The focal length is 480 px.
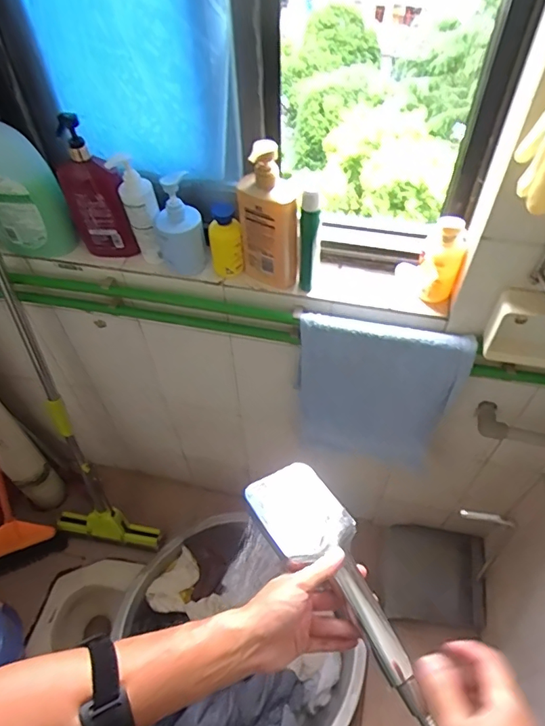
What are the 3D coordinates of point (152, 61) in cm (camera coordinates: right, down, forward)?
(-17.6, -44.4, 73.2)

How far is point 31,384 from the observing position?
127.8cm

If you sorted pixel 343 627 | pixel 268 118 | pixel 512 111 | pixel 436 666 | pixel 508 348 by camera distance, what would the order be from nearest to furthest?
pixel 436 666, pixel 343 627, pixel 512 111, pixel 268 118, pixel 508 348

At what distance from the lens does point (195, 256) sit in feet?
2.929

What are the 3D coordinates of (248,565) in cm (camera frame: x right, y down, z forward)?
(-4.0, 34.0, 80.0)

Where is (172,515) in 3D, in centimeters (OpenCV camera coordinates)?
(-33.5, 51.5, 161.0)

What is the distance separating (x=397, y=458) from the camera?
1.130 metres

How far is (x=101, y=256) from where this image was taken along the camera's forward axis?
0.925 m

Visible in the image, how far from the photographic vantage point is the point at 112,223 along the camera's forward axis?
34.11 inches

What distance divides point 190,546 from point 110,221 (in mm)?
930

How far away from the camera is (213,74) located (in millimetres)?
743

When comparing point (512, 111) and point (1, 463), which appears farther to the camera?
point (1, 463)

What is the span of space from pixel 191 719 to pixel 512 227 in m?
1.244

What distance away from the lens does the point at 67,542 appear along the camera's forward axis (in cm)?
150.5

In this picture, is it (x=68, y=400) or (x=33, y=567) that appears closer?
(x=68, y=400)

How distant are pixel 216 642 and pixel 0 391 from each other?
1.084m

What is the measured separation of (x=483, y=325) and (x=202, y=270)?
50.7 centimetres

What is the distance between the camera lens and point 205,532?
1385mm

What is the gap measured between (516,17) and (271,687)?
54.53 inches

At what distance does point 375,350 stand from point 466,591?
3.294 feet

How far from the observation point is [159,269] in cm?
91.2

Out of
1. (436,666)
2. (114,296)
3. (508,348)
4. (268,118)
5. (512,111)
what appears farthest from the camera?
(114,296)

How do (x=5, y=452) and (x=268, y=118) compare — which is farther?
(x=5, y=452)
